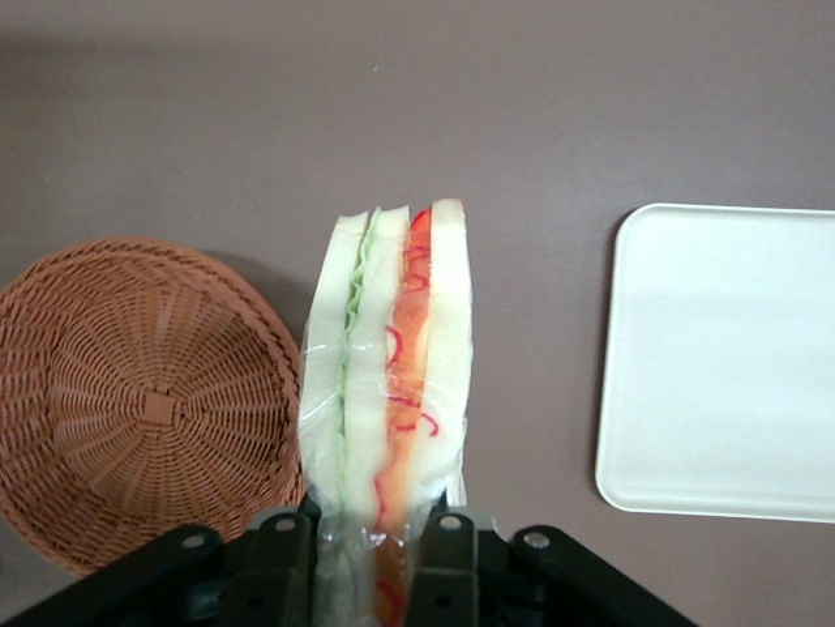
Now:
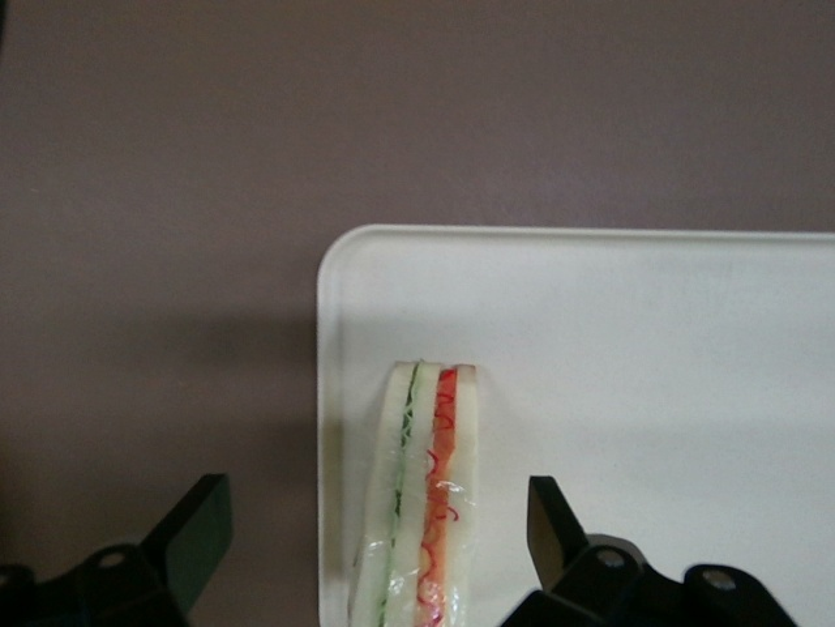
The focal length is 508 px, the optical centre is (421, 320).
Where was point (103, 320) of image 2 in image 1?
hidden
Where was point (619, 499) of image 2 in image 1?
[808, 398]
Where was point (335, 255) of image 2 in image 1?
[630, 223]
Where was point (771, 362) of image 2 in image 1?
out of view
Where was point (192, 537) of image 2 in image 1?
on the gripper
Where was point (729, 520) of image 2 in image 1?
out of view
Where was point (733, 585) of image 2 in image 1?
on the gripper
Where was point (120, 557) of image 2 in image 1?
on the gripper
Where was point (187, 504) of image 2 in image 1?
on the gripper
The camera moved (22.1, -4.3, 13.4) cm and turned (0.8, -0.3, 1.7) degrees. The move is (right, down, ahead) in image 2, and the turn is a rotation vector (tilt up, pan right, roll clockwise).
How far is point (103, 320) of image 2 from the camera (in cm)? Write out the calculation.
Match in image 1: hidden, so can't triangulate
Depth: about 30.2 cm
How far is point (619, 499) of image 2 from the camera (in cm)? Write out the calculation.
Match in image 1: (808, 398)
Lens distortion: small
Corrected for the turn = (808, 398) rotated by (-0.8, 0.3, -1.7) degrees = (815, 394)
Disparity in x = 815 - 619 = 196 px
Pixels from centre = 815 - 421 = 394 px
Depth = (focal length * move right - pixels from centre * move ahead) / disparity = (508 * 22.1 - 394 * 13.4) / 196 = (11226.8 - 5279.6) / 196 = 5947.2 / 196 = 30.3 cm
